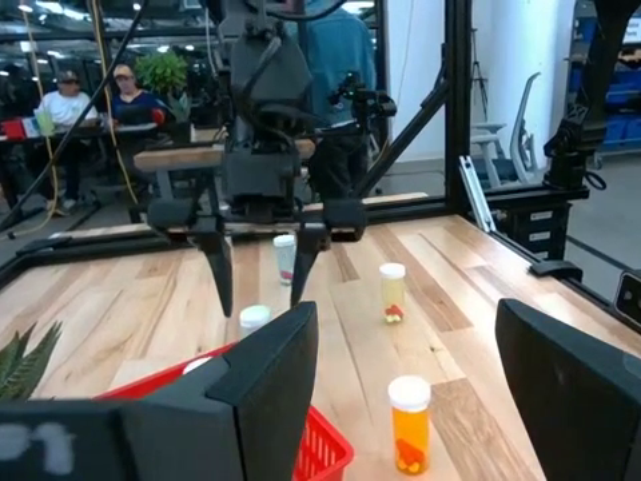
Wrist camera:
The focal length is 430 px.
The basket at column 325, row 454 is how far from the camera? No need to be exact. approximately 0.25 m
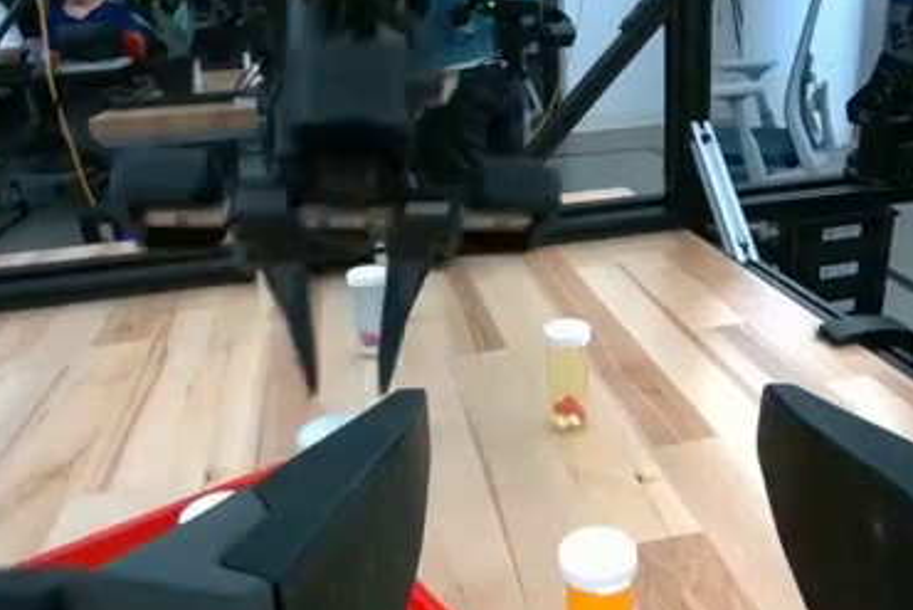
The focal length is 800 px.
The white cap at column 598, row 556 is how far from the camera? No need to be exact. approximately 0.27 m
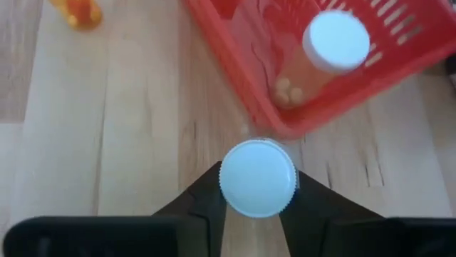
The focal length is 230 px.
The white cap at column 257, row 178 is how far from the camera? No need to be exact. approximately 0.08 m
